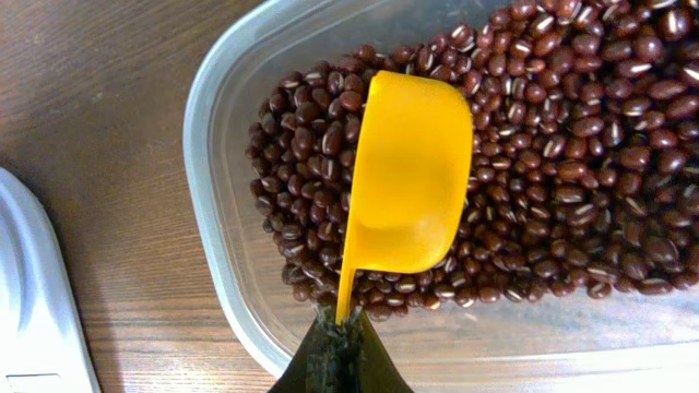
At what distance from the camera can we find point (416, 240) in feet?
0.327

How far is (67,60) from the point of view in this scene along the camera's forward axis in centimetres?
23.6

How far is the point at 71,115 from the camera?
0.240 meters

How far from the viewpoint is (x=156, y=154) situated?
8.50 inches

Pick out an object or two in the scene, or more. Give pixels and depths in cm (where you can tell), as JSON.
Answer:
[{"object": "yellow scoop", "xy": [406, 180], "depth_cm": 9.6}, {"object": "clear tub", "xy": [224, 142]}]

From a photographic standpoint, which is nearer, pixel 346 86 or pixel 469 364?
pixel 346 86

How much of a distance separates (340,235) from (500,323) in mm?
88

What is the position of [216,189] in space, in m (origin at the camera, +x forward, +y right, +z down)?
(0.113, -0.041, -0.002)

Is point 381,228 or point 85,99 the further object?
point 85,99

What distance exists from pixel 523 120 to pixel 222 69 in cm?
9.7

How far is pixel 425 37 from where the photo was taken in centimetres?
15.2

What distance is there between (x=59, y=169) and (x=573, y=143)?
1.017 feet

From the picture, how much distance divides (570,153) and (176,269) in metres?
0.215

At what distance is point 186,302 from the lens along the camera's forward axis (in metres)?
0.219

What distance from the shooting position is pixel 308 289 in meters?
0.128

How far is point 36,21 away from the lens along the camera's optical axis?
0.798ft

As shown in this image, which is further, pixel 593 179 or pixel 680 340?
pixel 680 340

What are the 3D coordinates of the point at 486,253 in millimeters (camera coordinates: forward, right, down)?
(124, 49, 20)
